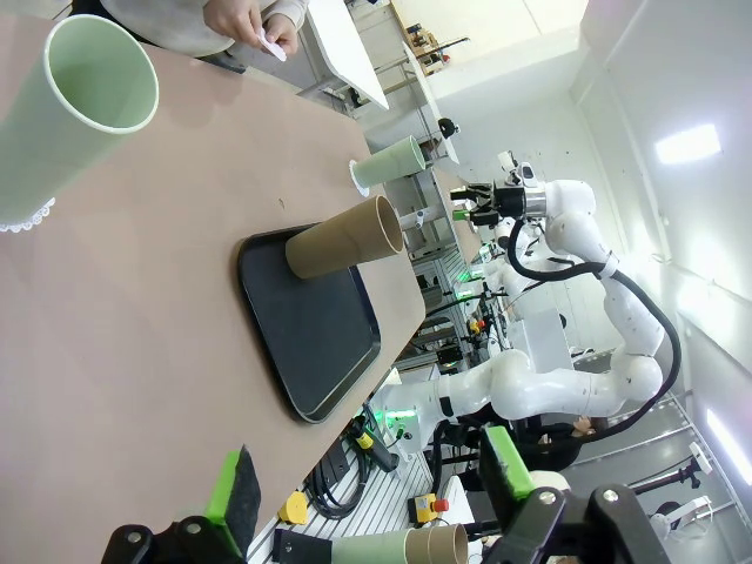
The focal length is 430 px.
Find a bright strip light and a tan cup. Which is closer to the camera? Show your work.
Bright strip light: at (696, 143), depth ≈ 238.1 cm
Tan cup: at (364, 234), depth ≈ 54.9 cm
Compare the depths: 54.9 < 238.1
Closer: tan cup
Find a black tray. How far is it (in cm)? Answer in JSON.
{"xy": [317, 326], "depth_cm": 64.1}
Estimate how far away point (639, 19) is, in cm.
242.0
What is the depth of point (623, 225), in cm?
423.8
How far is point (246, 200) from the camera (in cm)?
56.2
